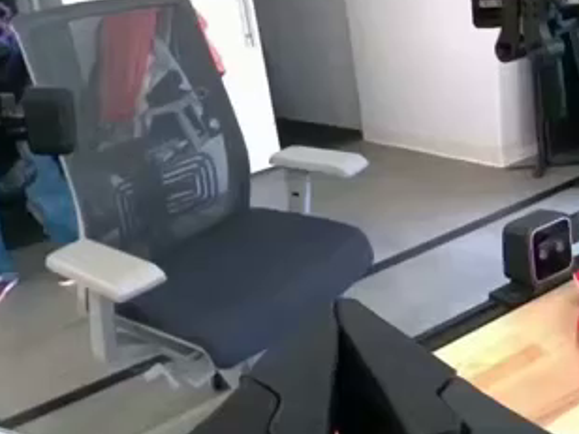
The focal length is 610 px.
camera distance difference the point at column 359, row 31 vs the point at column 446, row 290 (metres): 1.5
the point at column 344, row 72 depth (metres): 3.8
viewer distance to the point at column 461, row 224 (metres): 2.6
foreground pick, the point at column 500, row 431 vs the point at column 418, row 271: point at column 500, row 431
